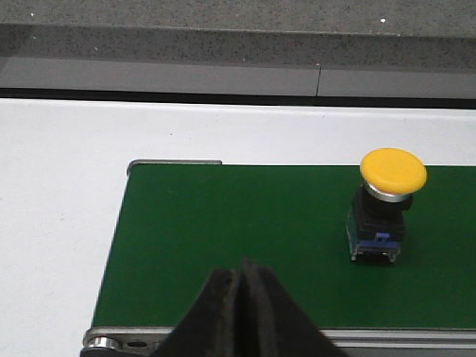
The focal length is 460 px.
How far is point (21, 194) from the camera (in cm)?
45.8
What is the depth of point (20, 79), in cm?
57.0
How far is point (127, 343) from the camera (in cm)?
28.6
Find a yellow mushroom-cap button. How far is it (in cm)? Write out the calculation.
Location: (393, 170)
Endpoints: (361, 171), (426, 171)
Size in pixels = 426 - 361 = 65 px
Actual size ~ 3.7 cm
Depth = focal length * actual size / size in pixels = 460 * 3.7 / 65 = 26.2 cm
